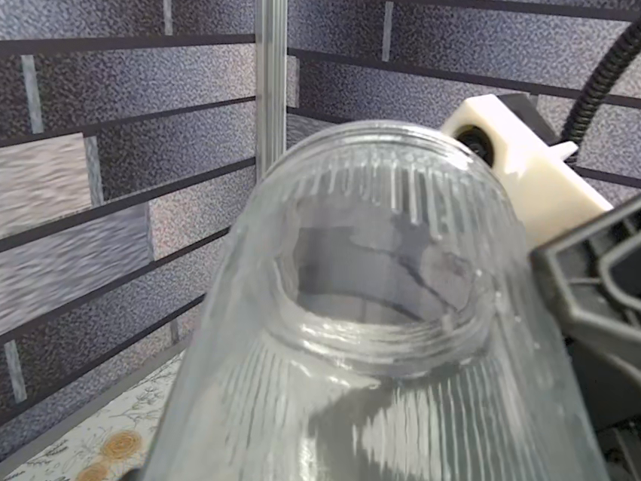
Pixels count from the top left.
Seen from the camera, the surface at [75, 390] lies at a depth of 65.3 cm.
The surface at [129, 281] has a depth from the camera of 68.5 cm.
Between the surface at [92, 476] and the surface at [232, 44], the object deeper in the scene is the surface at [232, 44].
